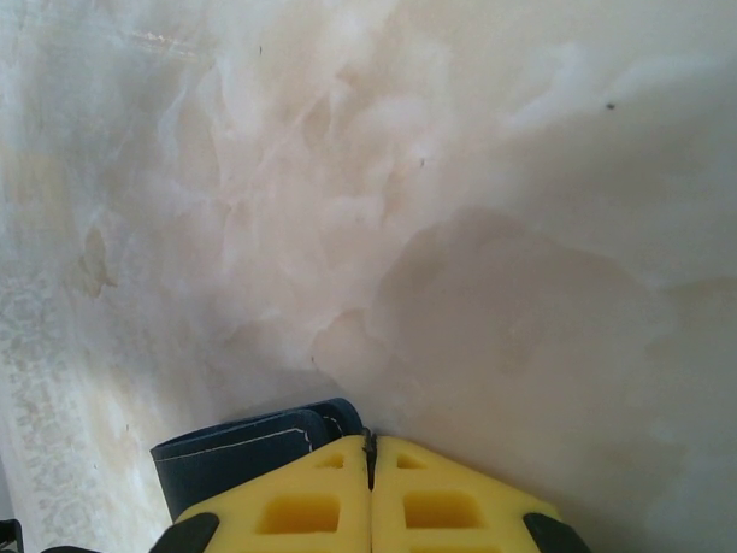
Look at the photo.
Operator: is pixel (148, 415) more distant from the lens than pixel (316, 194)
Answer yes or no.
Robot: Yes
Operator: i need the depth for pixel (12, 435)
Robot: Approximately 46.2 centimetres
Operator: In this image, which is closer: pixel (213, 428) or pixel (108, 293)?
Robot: Pixel (213, 428)
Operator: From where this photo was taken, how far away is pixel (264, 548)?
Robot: Approximately 5.7 centimetres
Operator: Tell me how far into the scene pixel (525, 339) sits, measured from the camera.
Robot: Approximately 6.9 centimetres
